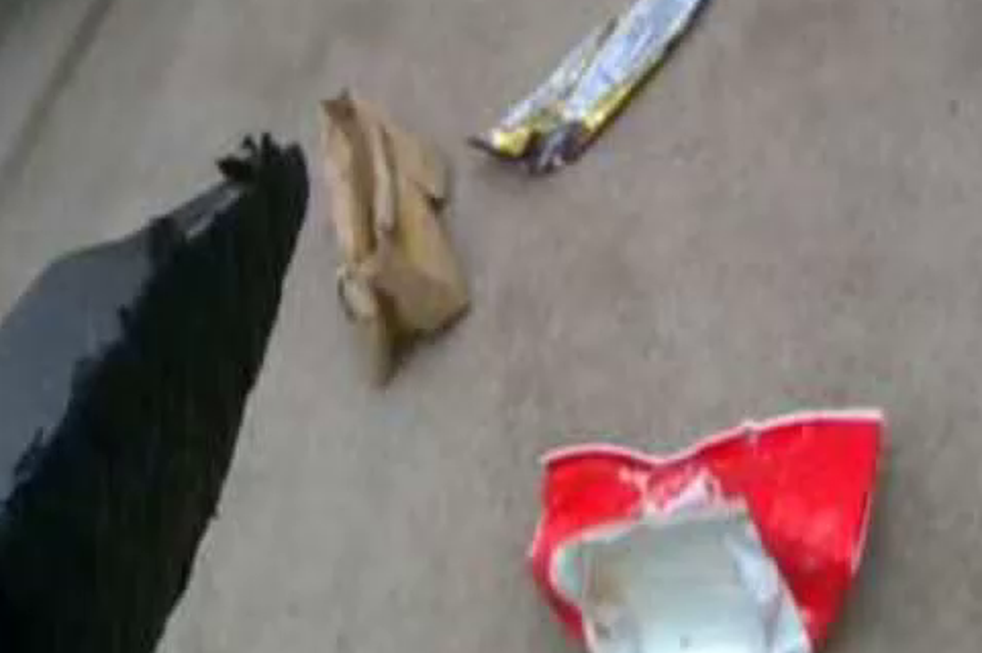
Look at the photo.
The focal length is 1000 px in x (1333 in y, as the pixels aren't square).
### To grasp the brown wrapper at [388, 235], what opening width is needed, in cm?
7 cm

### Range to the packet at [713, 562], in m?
0.39 m

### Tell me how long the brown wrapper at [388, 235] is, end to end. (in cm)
15 cm

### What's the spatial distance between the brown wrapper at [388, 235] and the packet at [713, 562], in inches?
12 in

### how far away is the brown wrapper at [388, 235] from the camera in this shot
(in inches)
24 in

